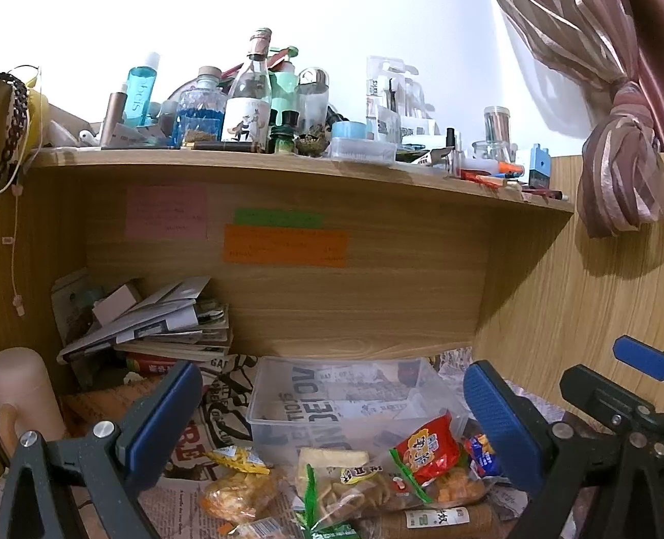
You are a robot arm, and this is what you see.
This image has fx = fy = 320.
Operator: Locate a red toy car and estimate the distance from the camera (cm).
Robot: not in the image
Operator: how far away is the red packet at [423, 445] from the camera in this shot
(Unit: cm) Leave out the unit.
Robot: 27.1
